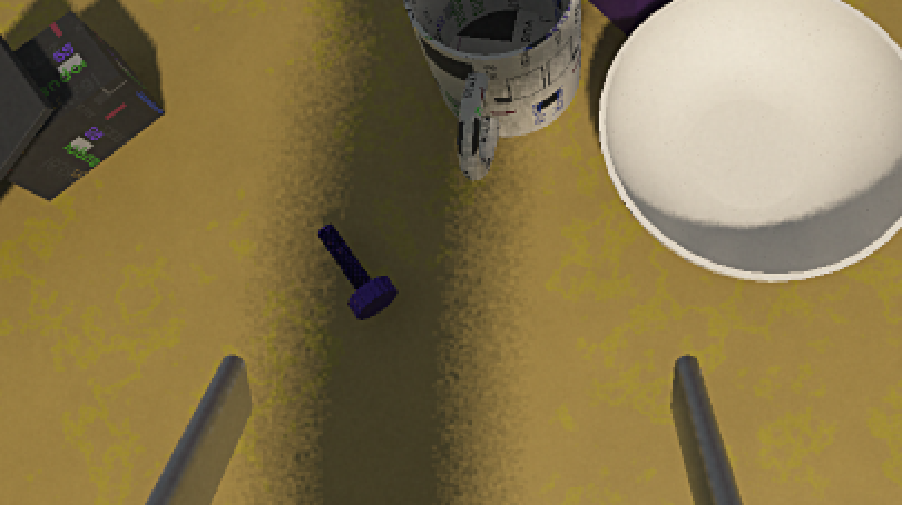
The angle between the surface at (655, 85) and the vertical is 49 deg.
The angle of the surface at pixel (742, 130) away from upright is 90 deg.
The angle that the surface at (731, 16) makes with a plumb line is 31 deg.
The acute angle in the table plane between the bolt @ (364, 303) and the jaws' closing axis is 53 deg.
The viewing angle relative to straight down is 17 deg.
